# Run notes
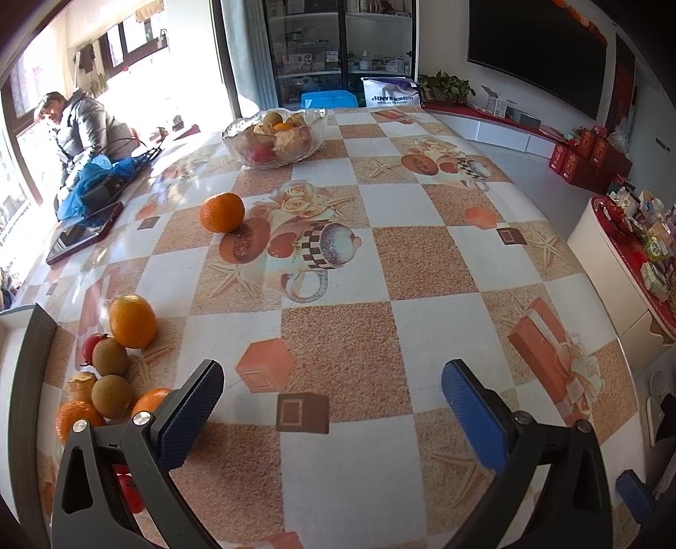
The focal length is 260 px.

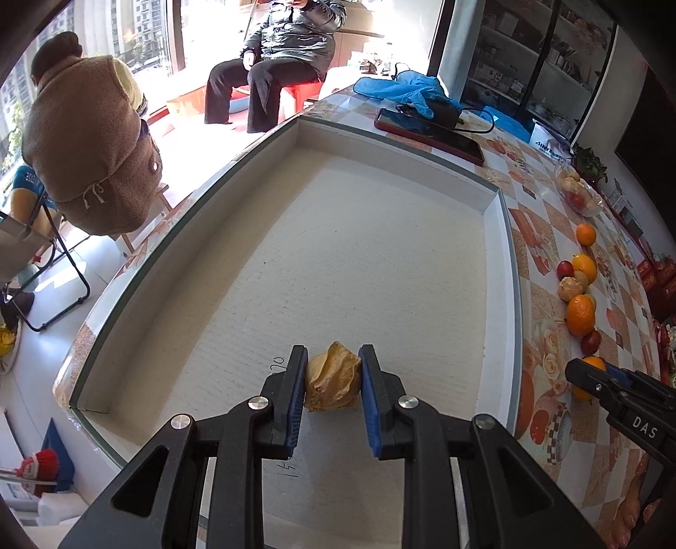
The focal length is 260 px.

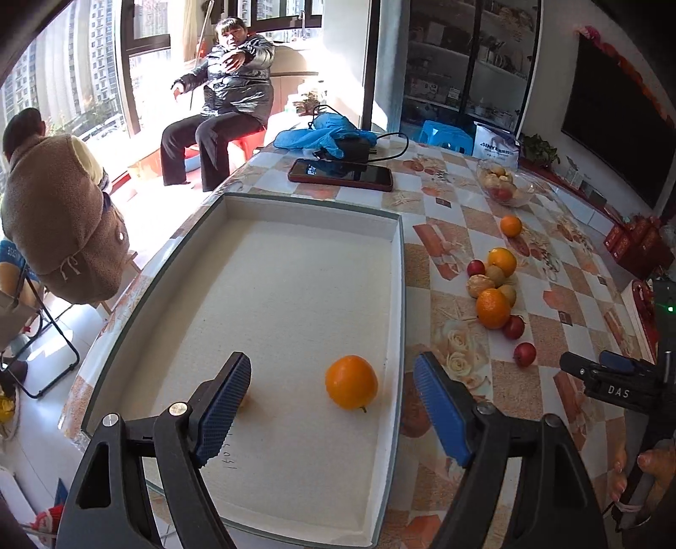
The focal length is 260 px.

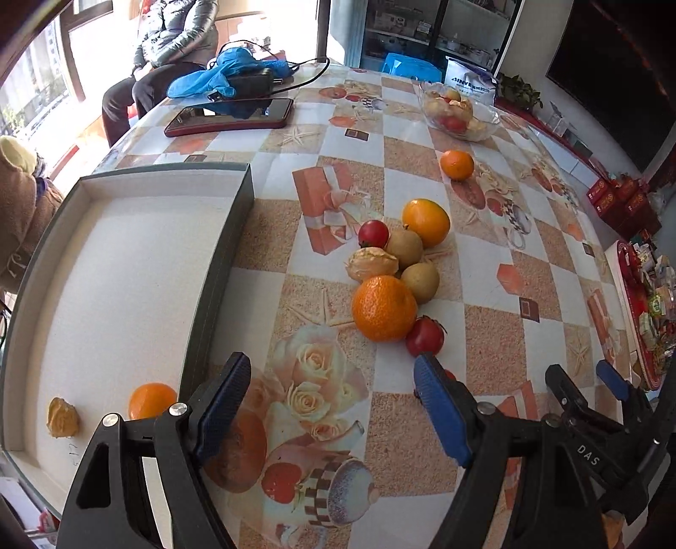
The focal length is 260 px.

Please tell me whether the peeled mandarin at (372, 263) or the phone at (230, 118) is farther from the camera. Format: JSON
{"estimate": "phone"}
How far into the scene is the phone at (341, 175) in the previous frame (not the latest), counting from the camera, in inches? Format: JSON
{"estimate_in": 14.7}
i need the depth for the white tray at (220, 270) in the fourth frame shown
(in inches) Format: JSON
{"estimate_in": 5.8}
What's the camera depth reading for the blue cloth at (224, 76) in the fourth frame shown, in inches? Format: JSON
{"estimate_in": 9.7}
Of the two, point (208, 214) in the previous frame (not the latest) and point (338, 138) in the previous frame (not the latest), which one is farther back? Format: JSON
{"estimate": "point (338, 138) in the previous frame (not the latest)"}
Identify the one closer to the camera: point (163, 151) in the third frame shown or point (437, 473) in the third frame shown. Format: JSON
{"estimate": "point (437, 473) in the third frame shown"}
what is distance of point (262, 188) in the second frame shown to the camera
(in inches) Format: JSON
{"estimate_in": 7.7}
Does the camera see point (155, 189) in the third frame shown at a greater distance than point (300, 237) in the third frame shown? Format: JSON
{"estimate": true}
